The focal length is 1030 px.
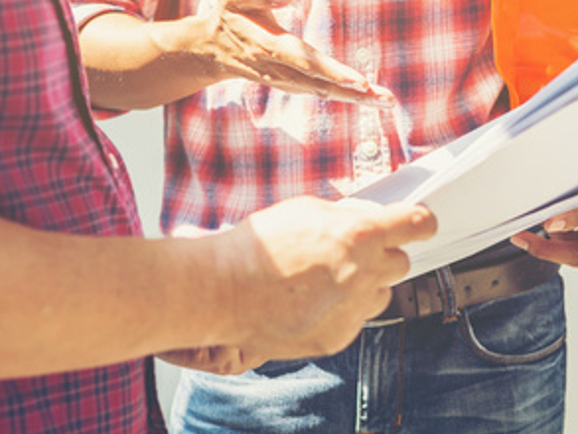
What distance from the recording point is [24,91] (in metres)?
0.65

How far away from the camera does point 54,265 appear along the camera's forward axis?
1.93ft

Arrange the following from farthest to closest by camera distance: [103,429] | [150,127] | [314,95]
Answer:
[150,127], [314,95], [103,429]

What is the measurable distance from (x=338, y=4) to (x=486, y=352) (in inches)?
16.6

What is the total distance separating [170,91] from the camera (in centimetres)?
109

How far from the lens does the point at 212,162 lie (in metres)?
1.18

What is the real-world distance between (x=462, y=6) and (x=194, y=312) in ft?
2.11

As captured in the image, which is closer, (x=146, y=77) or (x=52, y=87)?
(x=52, y=87)

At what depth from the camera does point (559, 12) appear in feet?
3.53

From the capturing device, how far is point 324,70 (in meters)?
0.94

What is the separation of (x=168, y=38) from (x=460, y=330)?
17.7 inches

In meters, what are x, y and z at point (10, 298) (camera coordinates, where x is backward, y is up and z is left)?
(-0.57, -0.04, 0.15)

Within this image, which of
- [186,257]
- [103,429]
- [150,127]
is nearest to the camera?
[186,257]

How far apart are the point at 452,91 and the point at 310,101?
0.53 feet

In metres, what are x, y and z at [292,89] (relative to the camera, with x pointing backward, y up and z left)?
(-0.99, 0.12, 0.00)

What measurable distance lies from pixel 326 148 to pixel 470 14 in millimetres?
220

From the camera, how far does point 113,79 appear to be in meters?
1.10

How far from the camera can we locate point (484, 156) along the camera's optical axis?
2.30 ft

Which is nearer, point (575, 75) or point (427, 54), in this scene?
point (575, 75)

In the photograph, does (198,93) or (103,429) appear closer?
(103,429)

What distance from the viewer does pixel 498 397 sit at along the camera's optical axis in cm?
116

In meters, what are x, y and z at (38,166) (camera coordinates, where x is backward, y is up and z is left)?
(-0.68, 0.03, 0.16)

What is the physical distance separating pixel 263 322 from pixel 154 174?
0.99m
